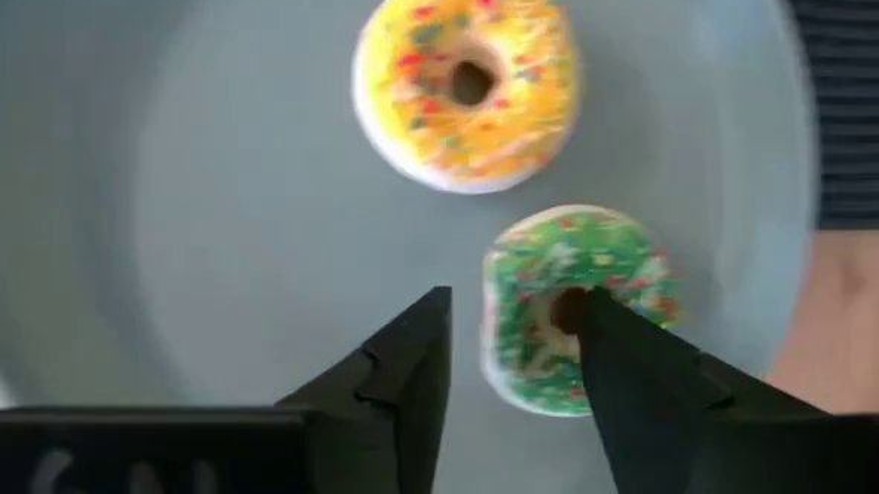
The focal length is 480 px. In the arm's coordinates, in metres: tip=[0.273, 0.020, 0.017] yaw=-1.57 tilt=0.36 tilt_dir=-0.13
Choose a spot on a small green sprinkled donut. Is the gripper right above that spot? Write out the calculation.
Small green sprinkled donut: pixel (573, 308)
Spot straight below the gripper: (524, 314)
Offset right in the image ≈ 0.010 m
Offset up in the image ≈ 0.001 m
Image right, in the arm's axes = (cos(yaw), sin(yaw)) = (cos(-1.57), sin(-1.57)) = (0.001, -1.000)
Image up, in the arm's axes = (-sin(yaw), cos(yaw)) = (1.000, 0.001)
Move = offset right × image right + offset up × image up = 0.010 × (0.001, -1.000) + 0.001 × (1.000, 0.001) = (0.001, -0.010) m
Target = tip + move = (0.273, 0.020) + (0.001, -0.010) = (0.274, 0.010) m
Distance to move = √(0.001² + (-0.010)²) = 0.010 m
Lined up (within 0.02 m)? 0.010 < 0.02, so yes
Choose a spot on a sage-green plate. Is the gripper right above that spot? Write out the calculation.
Sage-green plate: pixel (223, 182)
Spot straight below the gripper: (524, 314)
Offset right in the image ≈ -0.077 m
Offset up in the image ≈ 0.032 m
Image right, in the arm's axes = (cos(yaw), sin(yaw)) = (cos(-1.57), sin(-1.57)) = (0.001, -1.000)
Image up, in the arm's axes = (-sin(yaw), cos(yaw)) = (1.000, 0.001)
Move = offset right × image right + offset up × image up = -0.077 × (0.001, -1.000) + 0.032 × (1.000, 0.001) = (0.032, 0.077) m
Target = tip + move = (0.273, 0.020) + (0.032, 0.077) = (0.305, 0.097) m
Distance to move = √(0.032² + 0.077²) = 0.083 m
Lined up (within 0.02 m)? 0.083 ≥ 0.02, so no
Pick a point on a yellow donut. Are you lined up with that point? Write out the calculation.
Yellow donut: pixel (464, 73)
Spot straight below the gripper: (524, 314)
Offset right in the image ≈ -0.013 m
Offset up in the image ≈ 0.055 m
Image right, in the arm's axes = (cos(yaw), sin(yaw)) = (cos(-1.57), sin(-1.57)) = (0.001, -1.000)
Image up, in the arm's axes = (-sin(yaw), cos(yaw)) = (1.000, 0.001)
Move = offset right × image right + offset up × image up = -0.013 × (0.001, -1.000) + 0.055 × (1.000, 0.001) = (0.055, 0.013) m
Target = tip + move = (0.273, 0.020) + (0.055, 0.013) = (0.328, 0.033) m
Distance to move = √(0.055² + 0.013²) = 0.057 m
Lined up (within 0.02 m)? 0.057 ≥ 0.02, so no
